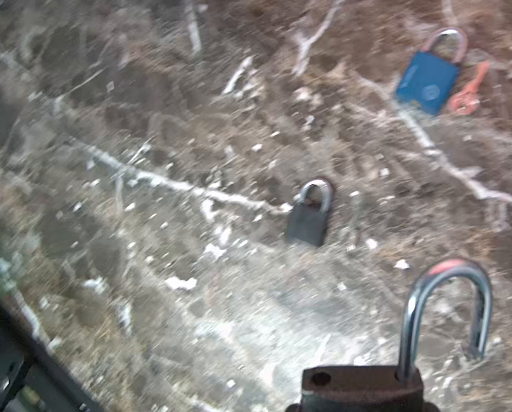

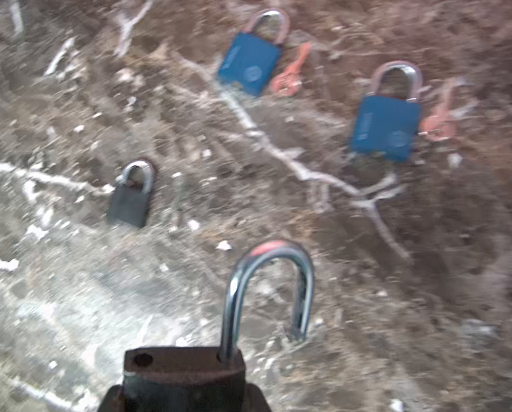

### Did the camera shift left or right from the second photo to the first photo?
left

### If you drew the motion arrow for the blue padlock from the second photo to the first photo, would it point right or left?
right

